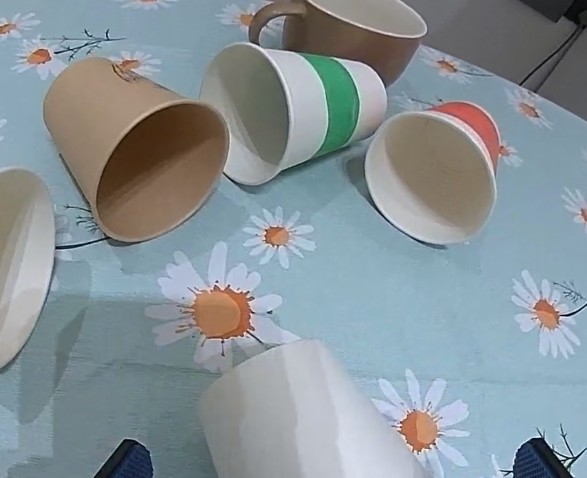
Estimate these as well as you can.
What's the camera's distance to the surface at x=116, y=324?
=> 6.9 inches
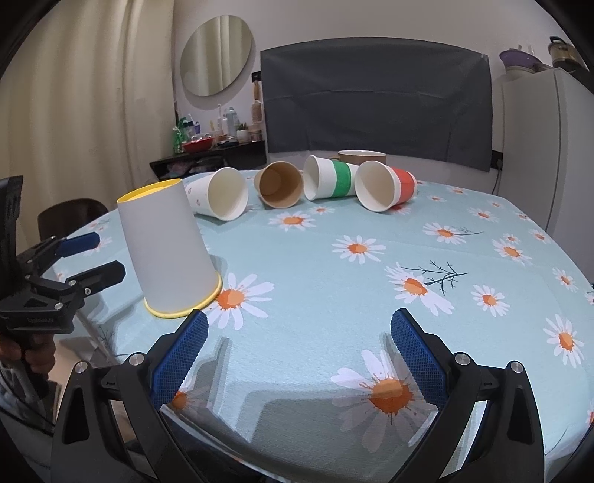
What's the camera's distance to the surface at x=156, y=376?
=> 2.3 inches
